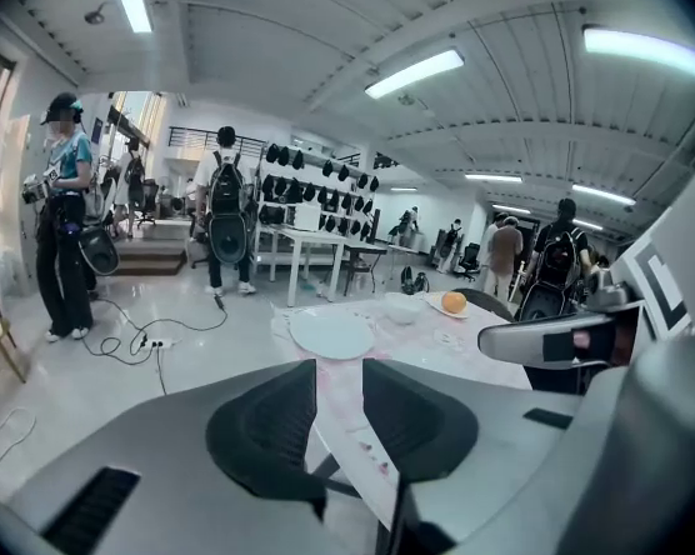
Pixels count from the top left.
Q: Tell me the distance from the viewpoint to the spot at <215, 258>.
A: ~1.61 m
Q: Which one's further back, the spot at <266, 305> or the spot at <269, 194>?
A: The spot at <269, 194>
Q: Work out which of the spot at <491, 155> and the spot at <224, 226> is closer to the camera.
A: The spot at <224, 226>
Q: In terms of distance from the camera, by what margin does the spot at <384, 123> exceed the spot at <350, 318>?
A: ~2.54 m
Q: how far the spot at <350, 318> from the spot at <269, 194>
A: ~2.50 m
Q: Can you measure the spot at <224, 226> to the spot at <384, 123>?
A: ~3.40 m
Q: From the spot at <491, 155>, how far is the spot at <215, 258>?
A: ~5.05 m
